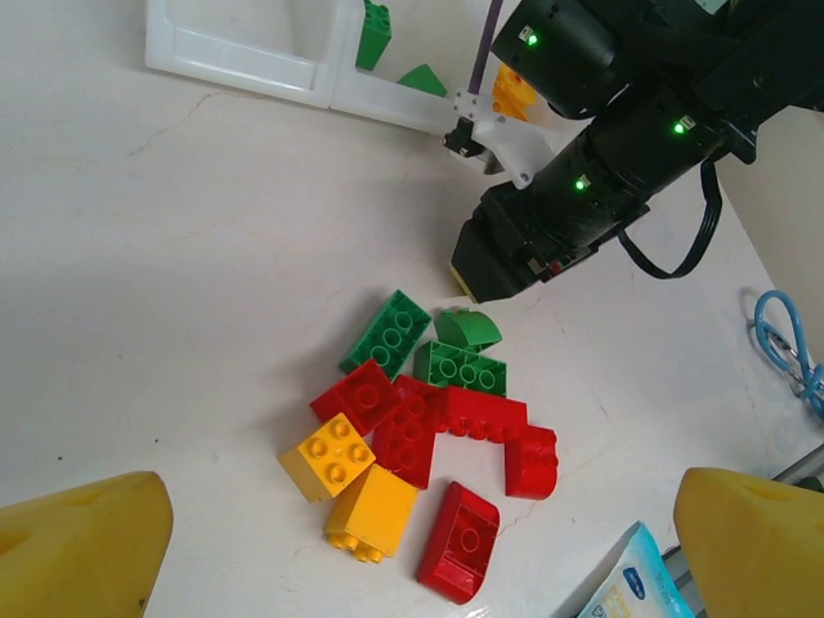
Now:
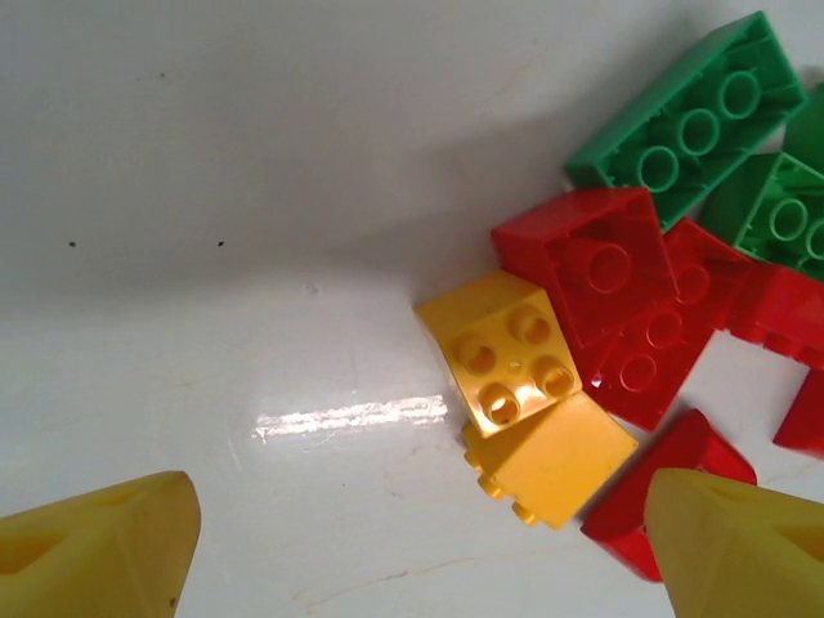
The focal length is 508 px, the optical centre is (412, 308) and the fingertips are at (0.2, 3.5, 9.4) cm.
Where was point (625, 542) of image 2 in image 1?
[440, 569]
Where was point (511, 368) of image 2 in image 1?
[337, 453]
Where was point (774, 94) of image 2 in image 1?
[418, 319]
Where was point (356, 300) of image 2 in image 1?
[242, 459]
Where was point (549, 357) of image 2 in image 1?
[354, 443]
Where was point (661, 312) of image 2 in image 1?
[407, 422]
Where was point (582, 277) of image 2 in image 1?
[357, 402]
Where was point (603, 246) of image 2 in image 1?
[362, 387]
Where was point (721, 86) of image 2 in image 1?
[394, 318]
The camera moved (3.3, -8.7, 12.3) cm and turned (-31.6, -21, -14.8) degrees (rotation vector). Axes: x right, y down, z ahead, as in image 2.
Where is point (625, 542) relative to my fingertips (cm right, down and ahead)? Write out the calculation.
Same point in image 1: (440, 569)
Lens distortion: small
Corrected for the turn = (440, 569) rotated by (31.6, 21, 14.8) degrees = (596, 298)
Disparity in y = 298 - 542 = -244 px
Pixels from centre = 298 - 308 = -10 px
Depth = (focal length · move down - pixels from centre · move ahead) / disparity = (508 · (-8.7) - (-10) · 12.3) / (-244) = (-4419.6 - (-123)) / (-244) = -4296.6 / (-244) = 17.6 cm
Right of the camera = (x - centre x) · depth / focal length = (625 - 412) · 17.6 / 508 = 7.4 cm
Down from the camera = (y - centre y) · depth / focal length = (542 - 308) · 17.6 / 508 = 8.1 cm
From the fingertips = (right, down, depth) - fingertips = (7.4, 8.1, 17.6) - (0.2, 3.5, 9.4) = (7.2, 4.6, 8.2) cm
Between the fingers? no
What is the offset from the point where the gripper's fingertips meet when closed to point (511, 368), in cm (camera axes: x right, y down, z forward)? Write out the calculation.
Same point in image 1: (337, 453)
Lens distortion: small
Corrected for the turn = (337, 453) rotated by (31.6, 21, 14.8) degrees = (531, 166)
Disparity in y = 166 - 368 = -202 px
Pixels from centre = 166 - 308 = -142 px
Depth = (focal length · move down - pixels from centre · move ahead) / disparity = (508 · (-8.7) - (-142) · 12.3) / (-202) = (-4419.6 - (-1746.6)) / (-202) = -2673 / (-202) = 13.2 cm
Right of the camera = (x - centre x) · depth / focal length = (511 - 412) · 13.2 / 508 = 2.6 cm
Down from the camera = (y - centre y) · depth / focal length = (368 - 308) · 13.2 / 508 = 1.6 cm
From the fingertips = (right, down, depth) - fingertips = (2.6, 1.6, 13.2) - (0.2, 3.5, 9.4) = (2.4, -1.9, 3.8) cm
Between the fingers? no
